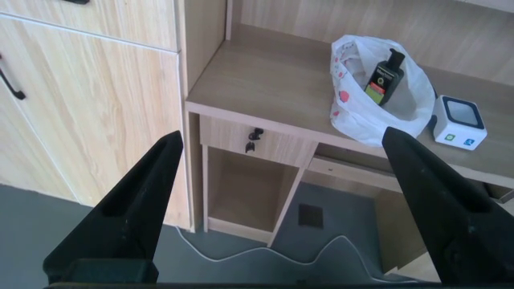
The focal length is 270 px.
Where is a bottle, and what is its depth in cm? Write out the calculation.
Pixel: (388, 73)
Opposite edges: (375, 69), (397, 83)
Apparent size = sqrt((397 - 375)^2 + (83 - 69)^2) = 26 px
Physical size ≈ 5.7 cm
Depth = focal length * physical size / apparent size = 270 * 5.7 / 26 = 59.2 cm
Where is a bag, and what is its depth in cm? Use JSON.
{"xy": [361, 120], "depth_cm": 49.5}
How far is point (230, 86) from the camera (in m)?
0.576
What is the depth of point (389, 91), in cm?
58.9
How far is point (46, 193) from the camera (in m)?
0.890
